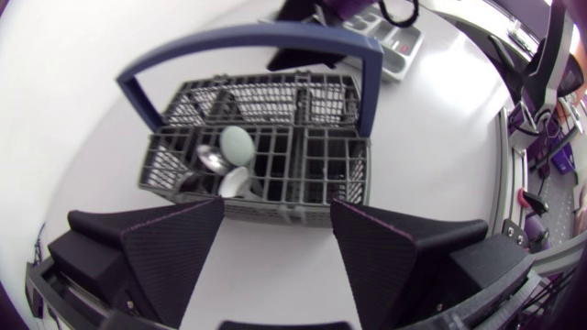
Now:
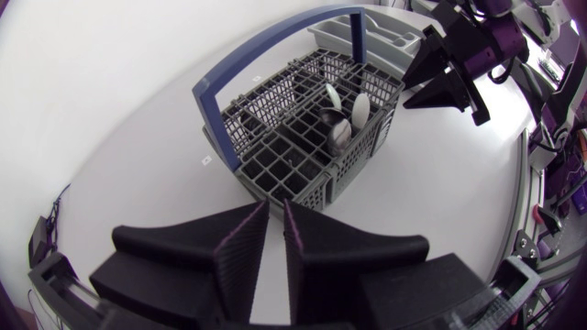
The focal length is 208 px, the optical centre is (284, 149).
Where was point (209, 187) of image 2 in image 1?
hidden
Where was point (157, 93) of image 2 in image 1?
[109, 111]
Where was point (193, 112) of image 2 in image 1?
[145, 130]
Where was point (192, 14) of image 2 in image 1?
[134, 20]
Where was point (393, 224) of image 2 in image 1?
hidden
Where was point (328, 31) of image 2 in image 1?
hidden
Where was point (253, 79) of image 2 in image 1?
hidden
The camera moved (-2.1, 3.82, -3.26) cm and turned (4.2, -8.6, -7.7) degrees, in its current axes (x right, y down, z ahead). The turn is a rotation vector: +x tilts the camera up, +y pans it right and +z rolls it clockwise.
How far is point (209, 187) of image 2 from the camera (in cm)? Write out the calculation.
In image 1: hidden, so can't triangulate
Estimated depth: about 32.7 cm
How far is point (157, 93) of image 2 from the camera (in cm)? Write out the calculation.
In image 1: (109, 111)
Lens distortion: too large to triangulate
Estimated depth: about 54.9 cm
